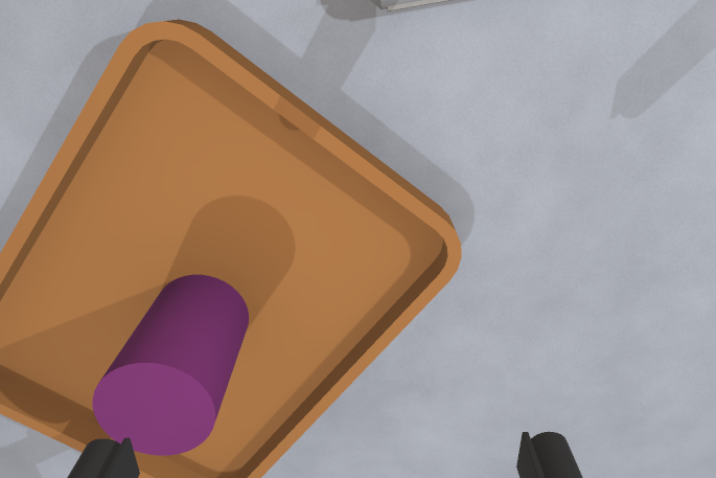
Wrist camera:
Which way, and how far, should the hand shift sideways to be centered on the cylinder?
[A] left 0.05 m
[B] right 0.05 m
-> [A]
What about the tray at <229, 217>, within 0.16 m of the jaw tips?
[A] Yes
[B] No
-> [A]
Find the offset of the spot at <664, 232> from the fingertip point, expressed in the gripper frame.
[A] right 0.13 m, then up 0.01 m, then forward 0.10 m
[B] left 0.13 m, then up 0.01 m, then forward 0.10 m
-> [A]
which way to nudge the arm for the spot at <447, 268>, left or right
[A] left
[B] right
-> [B]
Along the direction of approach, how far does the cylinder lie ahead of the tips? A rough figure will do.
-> 0.04 m.
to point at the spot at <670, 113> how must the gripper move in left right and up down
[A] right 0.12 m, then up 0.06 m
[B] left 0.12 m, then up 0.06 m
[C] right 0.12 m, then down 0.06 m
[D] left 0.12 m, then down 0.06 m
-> [A]
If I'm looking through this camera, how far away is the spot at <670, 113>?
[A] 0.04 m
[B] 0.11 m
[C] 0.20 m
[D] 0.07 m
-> [C]
